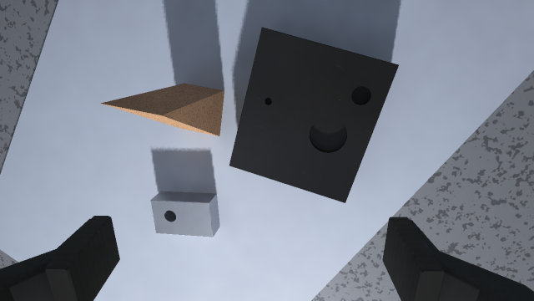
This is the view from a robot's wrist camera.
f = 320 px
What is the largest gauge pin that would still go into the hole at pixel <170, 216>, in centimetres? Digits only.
1.3

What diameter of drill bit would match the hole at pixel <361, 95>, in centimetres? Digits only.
1.5

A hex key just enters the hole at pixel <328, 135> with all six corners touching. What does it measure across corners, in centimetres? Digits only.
3.0

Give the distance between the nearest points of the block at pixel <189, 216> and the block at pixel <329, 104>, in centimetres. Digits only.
5.2

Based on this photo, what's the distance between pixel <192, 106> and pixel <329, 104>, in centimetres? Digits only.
10.6

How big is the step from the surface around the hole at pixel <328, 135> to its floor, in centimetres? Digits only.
0.6

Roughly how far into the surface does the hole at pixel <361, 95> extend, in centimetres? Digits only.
1.0

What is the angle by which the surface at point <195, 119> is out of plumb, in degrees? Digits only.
0

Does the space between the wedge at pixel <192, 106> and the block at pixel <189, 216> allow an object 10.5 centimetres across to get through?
No

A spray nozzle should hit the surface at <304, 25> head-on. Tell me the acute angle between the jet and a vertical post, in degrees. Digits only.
0

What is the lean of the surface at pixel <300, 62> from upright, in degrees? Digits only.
90

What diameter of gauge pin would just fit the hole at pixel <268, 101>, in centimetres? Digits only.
0.6

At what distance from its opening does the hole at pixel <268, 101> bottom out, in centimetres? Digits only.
1.0

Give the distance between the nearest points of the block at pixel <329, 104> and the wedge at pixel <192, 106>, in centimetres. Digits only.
2.3

